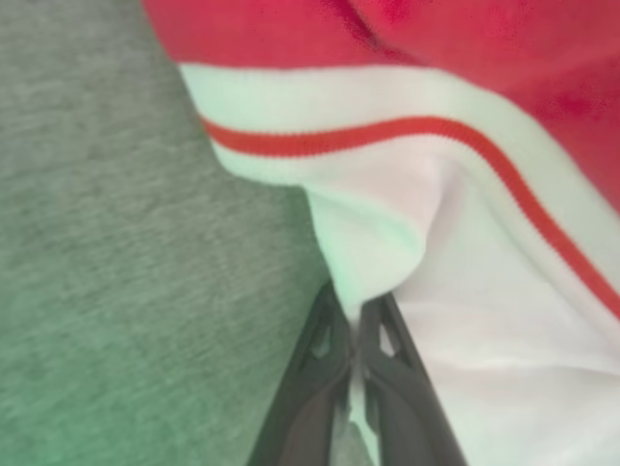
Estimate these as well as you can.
Question: Is pixel column 206, row 177 more than 5 cm from where the picture was taken? Yes or no?
Answer: Yes

Question: Tell me how far into the scene pixel column 111, row 200 sits, measured from the camera. Measure in cm.
Answer: About 8.2 cm

Question: If I'm looking through this camera, how far away is pixel column 161, row 120 in cm?
Answer: About 8.0 cm

Question: Quick check: how far is pixel column 174, row 173 from pixel column 128, row 350 in cm?
Answer: About 3.3 cm

Question: pixel column 42, row 397 further than 7 cm from cam
Yes or no?
Answer: Yes

Question: Compute the depth of pixel column 174, row 173 in camera coordinates. Measure in cm.
Answer: About 8.2 cm

Question: Along the viewing direction, how far away is pixel column 47, row 379 in cm?
Answer: About 8.8 cm

